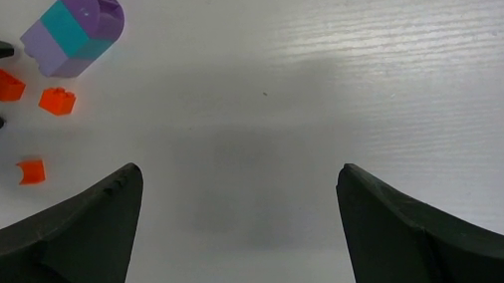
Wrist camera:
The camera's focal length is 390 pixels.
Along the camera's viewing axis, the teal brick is 0.24 m out.
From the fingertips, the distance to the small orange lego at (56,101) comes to 0.17 m.
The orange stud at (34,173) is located 0.20 m from the end effector's fingertips.
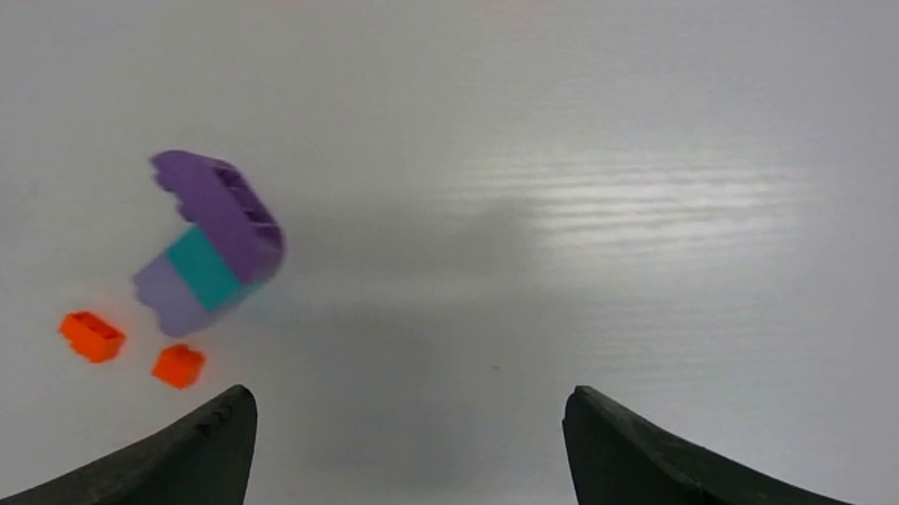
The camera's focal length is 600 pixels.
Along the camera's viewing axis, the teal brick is 0.24 m out.
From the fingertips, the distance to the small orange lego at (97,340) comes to 0.19 m.
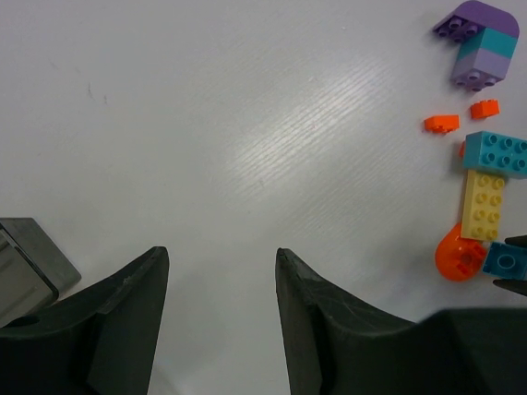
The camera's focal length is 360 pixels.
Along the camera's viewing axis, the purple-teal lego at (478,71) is 0.32 m out.
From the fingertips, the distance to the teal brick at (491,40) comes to 0.33 m.
